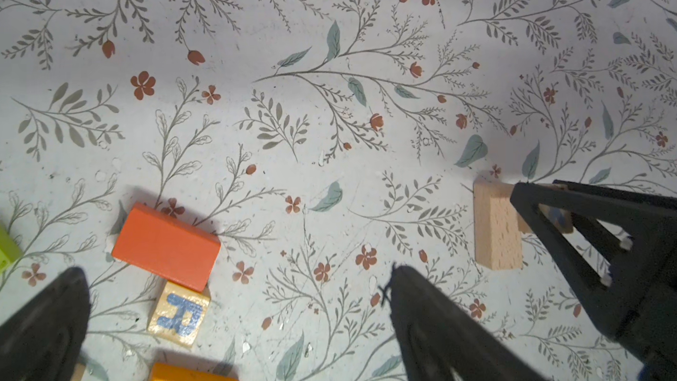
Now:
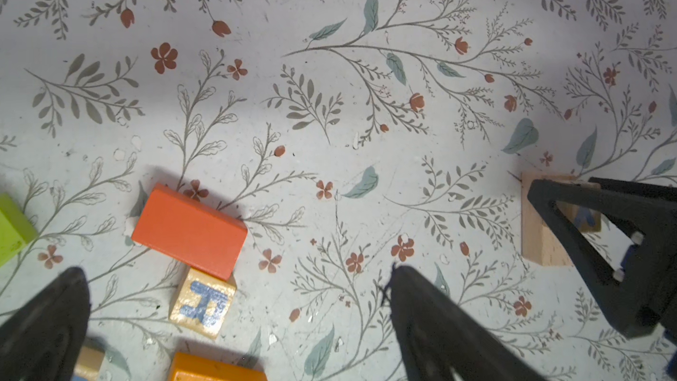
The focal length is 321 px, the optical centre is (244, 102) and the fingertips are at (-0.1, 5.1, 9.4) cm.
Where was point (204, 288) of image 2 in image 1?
[179, 300]
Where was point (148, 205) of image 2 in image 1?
[127, 223]
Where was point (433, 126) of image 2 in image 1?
[392, 143]
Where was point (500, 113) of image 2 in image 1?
[452, 130]
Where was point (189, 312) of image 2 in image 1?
[166, 323]
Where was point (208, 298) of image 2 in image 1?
[183, 309]
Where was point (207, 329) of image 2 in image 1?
[183, 339]
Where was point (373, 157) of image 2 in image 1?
[337, 172]
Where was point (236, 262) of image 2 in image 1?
[211, 274]
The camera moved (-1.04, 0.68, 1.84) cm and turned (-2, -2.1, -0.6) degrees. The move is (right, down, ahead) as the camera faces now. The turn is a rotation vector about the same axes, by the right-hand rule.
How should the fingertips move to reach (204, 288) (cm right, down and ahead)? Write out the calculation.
In image 1: (179, 300)
Lens distortion: small, but non-square pixels can throw off triangulation
Depth by eye ≈ 18.3 cm
Right of the camera ≈ -2.3 cm
Down from the camera ≈ 9.9 cm
From the fingertips = (right, down, depth) − fingertips = (-2.3, 9.9, 18.3) − (-0.1, 5.1, 9.4) = (-2.2, 4.8, 8.9) cm
If I closed now, would that point be between the fingertips? no
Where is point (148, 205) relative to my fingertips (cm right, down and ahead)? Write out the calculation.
In image 1: (127, 223)
Lens distortion: small
Corrected for the turn = (127, 223) rotated by (2, 2.1, 0.6) degrees = (140, 208)
Shift in x = 140 − 148 = -8 px, too small to triangulate
Depth by eye ≈ 17.9 cm
Right of the camera ≈ -5.3 cm
Down from the camera ≈ 5.4 cm
From the fingertips = (right, down, depth) − fingertips = (-5.3, 5.4, 17.9) − (-0.1, 5.1, 9.4) = (-5.2, 0.3, 8.5) cm
If I closed now, would that point be between the fingertips? no
